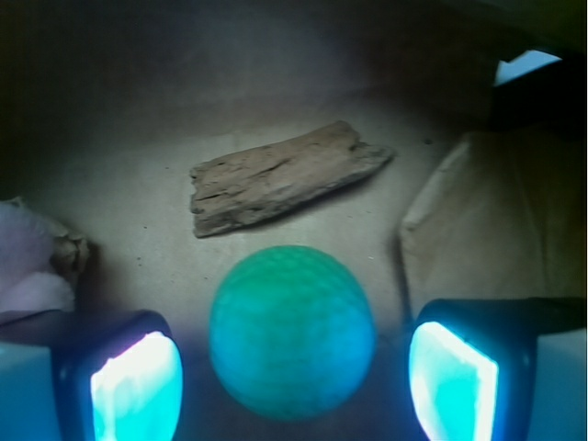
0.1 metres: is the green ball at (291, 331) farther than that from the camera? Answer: no
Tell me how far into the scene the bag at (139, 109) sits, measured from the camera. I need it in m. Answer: 0.093
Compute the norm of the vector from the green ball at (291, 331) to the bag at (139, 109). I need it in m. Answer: 0.081
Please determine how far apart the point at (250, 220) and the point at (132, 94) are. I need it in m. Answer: 0.053
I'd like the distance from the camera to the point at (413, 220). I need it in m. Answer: 0.083
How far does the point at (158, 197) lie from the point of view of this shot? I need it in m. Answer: 0.097
